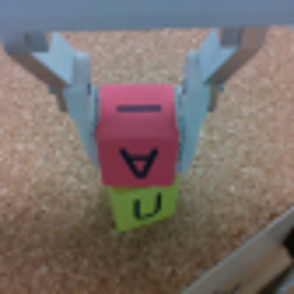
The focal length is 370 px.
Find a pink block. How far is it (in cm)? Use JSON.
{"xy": [138, 134], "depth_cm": 16.0}
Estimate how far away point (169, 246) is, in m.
0.197
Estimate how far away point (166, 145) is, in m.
0.162
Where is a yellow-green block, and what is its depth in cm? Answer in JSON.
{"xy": [131, 208], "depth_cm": 18.8}
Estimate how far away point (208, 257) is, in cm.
19.3
